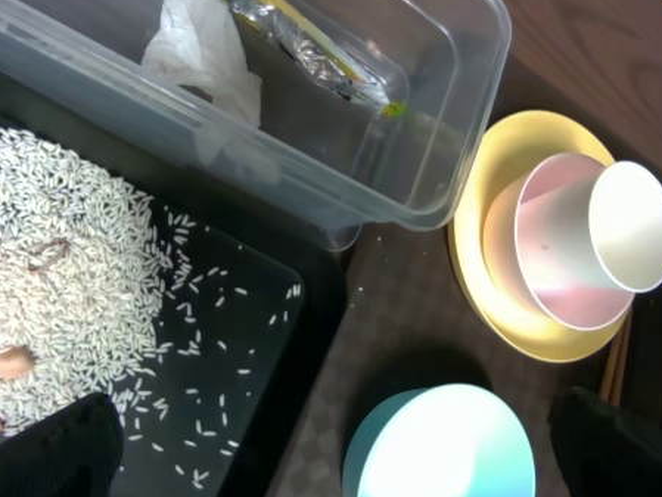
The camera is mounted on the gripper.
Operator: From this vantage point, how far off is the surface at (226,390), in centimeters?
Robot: About 26.7 cm.
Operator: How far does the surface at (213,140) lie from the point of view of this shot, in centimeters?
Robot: About 20.1 cm.
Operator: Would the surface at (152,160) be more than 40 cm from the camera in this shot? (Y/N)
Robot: N.
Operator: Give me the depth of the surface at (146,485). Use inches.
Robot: About 9.7 in.
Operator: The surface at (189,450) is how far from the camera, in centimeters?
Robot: About 25.6 cm.
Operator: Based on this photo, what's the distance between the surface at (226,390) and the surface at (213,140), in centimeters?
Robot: About 14.1 cm.
